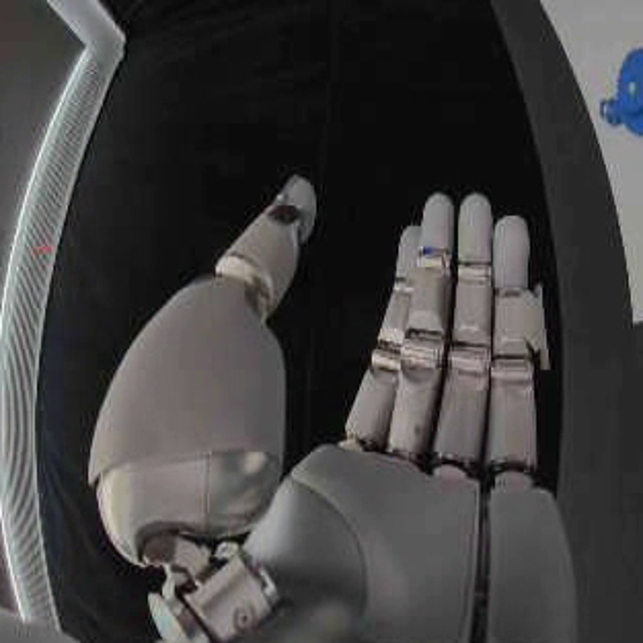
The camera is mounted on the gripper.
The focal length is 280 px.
The camera is separated from the spot at (171, 79) by 775 millimetres.
Relative to the camera, the spot at (329, 173) sits at a depth of 488 millimetres.
Along the camera's viewing axis, the spot at (259, 89) is 597 millimetres out.
Between the spot at (350, 231) and the spot at (187, 56), the one that comes first in depth is the spot at (350, 231).
